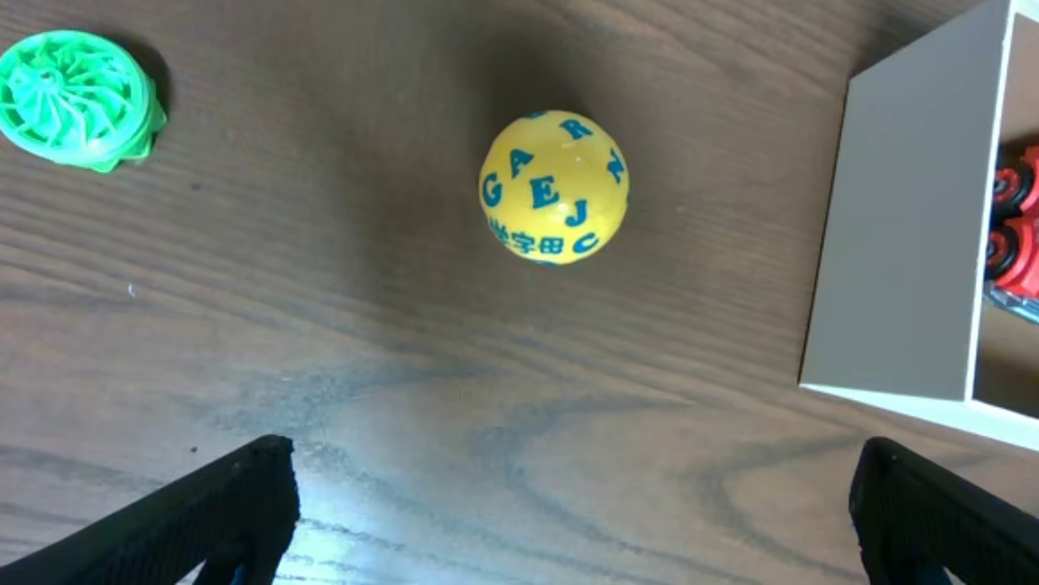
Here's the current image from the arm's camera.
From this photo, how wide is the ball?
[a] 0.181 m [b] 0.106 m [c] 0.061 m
[c]

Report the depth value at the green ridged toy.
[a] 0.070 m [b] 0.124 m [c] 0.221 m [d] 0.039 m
[c]

